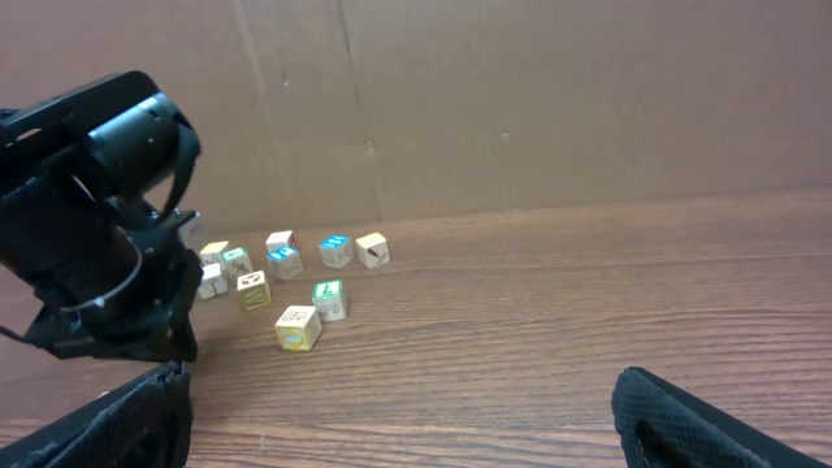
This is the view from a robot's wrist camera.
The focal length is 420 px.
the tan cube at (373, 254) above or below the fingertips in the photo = above
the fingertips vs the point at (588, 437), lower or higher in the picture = higher
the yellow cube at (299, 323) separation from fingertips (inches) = 12.6
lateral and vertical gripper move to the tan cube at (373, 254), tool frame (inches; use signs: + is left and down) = +2.0, +6.7
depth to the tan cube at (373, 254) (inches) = 20.5
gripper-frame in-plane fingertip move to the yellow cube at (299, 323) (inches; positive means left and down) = +4.2, +6.6
